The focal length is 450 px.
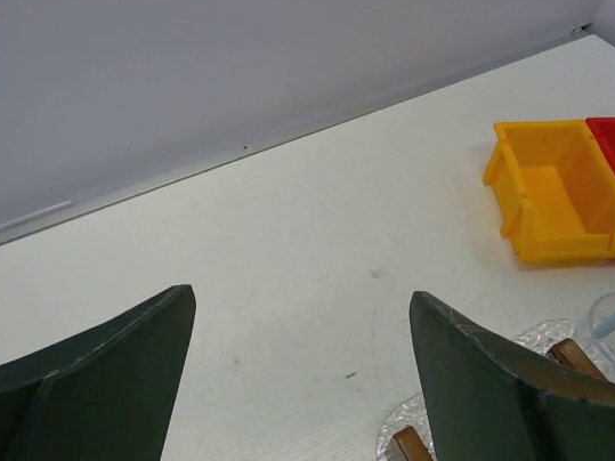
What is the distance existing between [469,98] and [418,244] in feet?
1.01

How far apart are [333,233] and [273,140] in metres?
0.20

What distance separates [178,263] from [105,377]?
0.48 meters

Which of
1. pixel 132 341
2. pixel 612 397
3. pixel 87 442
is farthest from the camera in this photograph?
pixel 132 341

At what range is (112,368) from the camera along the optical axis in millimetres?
92

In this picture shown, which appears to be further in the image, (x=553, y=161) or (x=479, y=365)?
(x=553, y=161)

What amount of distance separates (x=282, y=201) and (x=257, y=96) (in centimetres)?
16.2

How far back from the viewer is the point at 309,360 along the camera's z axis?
18.93 inches

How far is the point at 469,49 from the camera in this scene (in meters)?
0.77

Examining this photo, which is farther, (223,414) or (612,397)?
(223,414)

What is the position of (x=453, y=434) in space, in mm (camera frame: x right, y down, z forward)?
(33, 46, 98)

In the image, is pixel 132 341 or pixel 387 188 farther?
pixel 387 188

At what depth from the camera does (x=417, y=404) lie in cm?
44.6

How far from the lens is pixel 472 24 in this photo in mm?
732

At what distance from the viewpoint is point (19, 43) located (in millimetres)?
466

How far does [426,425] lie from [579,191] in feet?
1.21

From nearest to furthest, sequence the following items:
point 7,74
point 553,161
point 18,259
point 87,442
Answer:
point 87,442 → point 7,74 → point 18,259 → point 553,161

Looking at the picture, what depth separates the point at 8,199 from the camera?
0.59 metres

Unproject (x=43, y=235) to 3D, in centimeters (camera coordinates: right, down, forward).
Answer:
(-34.7, 0.7, 59.2)

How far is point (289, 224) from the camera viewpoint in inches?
23.17

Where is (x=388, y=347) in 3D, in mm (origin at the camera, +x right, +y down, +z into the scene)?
(89, 128, 486)

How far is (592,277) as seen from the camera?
526 millimetres

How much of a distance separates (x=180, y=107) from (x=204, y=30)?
0.362ft
